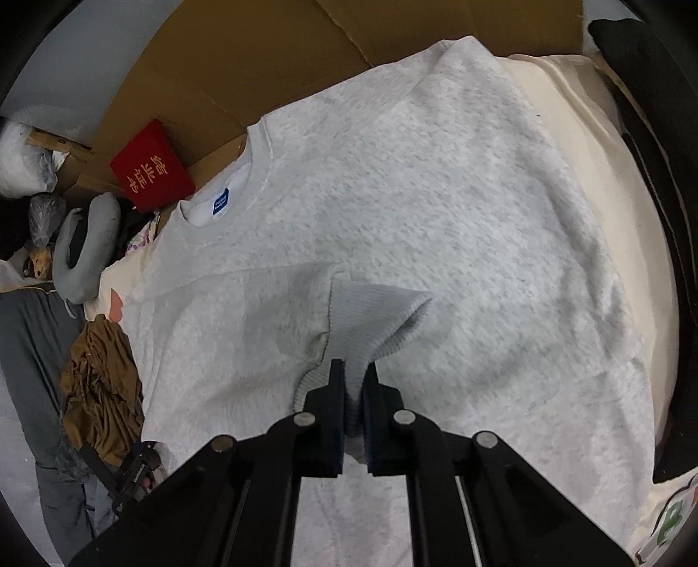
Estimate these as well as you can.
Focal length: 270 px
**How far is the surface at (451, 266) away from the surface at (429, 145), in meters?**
Approx. 0.090 m.

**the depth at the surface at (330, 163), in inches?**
Approx. 8.6 in.

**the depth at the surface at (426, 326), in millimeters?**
Approx. 154 mm.

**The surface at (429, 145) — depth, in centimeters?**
Approx. 16.3 cm.

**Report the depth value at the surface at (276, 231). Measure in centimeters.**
Approx. 23.6 cm.

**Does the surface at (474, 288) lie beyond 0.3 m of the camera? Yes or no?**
No.

